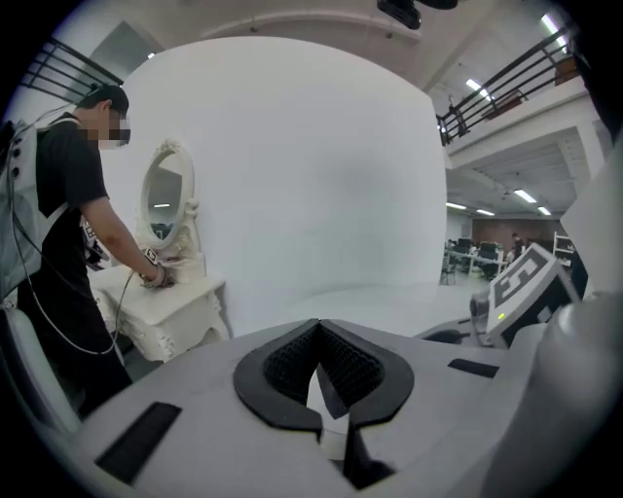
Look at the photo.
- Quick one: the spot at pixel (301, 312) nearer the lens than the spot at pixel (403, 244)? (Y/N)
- Y
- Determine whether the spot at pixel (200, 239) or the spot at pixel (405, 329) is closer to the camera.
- The nearer one is the spot at pixel (405, 329).
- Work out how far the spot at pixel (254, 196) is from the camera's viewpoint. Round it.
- It's about 66 cm away.
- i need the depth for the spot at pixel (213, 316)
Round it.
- About 61 cm.
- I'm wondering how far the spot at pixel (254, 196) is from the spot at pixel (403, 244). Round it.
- ~79 cm
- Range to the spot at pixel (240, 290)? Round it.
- Roughly 71 cm.
